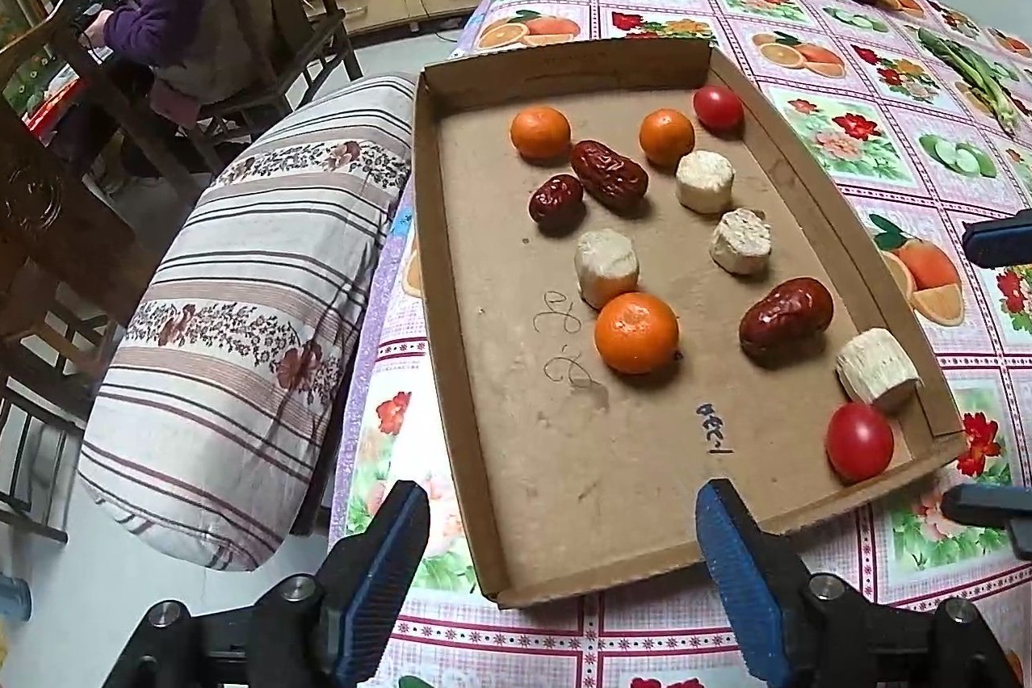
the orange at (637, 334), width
Looks like 3.4 cm.

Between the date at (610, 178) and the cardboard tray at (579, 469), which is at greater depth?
That's the date.

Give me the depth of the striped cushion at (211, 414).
38.8 cm.

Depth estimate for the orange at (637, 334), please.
Approximately 19.4 cm.

